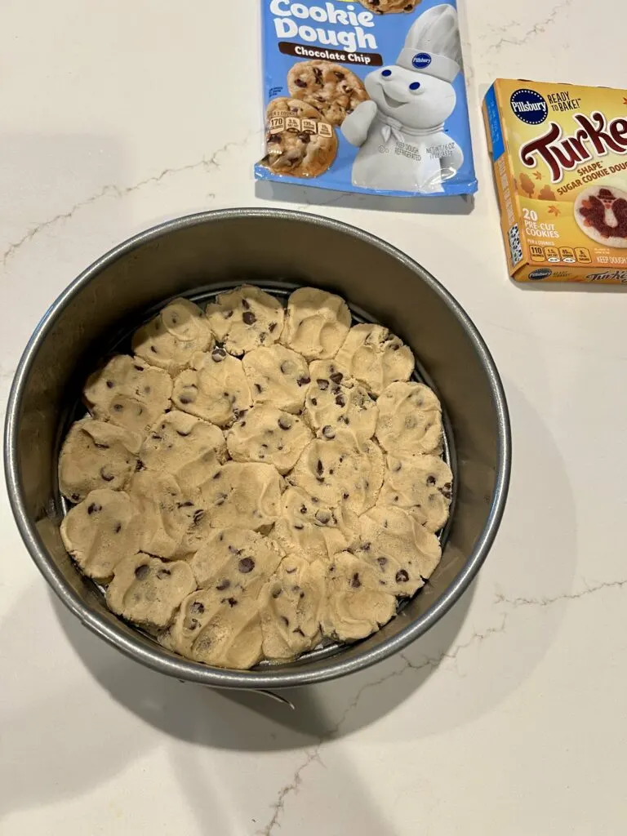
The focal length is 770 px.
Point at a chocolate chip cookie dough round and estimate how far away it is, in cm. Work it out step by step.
Pixel: (292, 607)
Edges: (281, 659), (304, 558)
Span in the image = √((304 - 281)² + (659 - 558)²) = 104 px
Actual span ≈ 5.8 cm
Depth = focal length · actual span / span in the image = 770 · 5.8 / 104 = 42.9 cm
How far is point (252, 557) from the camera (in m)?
0.44
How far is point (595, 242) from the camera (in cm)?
53.3
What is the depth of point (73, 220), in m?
0.53
